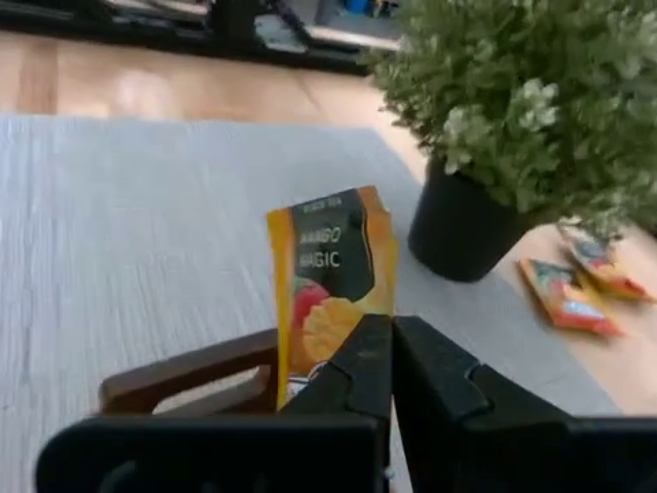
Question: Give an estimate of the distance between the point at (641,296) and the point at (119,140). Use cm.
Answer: Approx. 42.6 centimeters.

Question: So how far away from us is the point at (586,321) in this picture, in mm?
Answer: Approx. 304 millimeters.

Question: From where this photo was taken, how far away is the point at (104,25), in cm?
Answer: Approx. 44.1 centimeters.

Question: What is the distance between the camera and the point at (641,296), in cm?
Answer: Approx. 34.7 centimeters.

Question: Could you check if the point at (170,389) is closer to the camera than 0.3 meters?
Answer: Yes.

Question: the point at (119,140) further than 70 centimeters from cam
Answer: No.

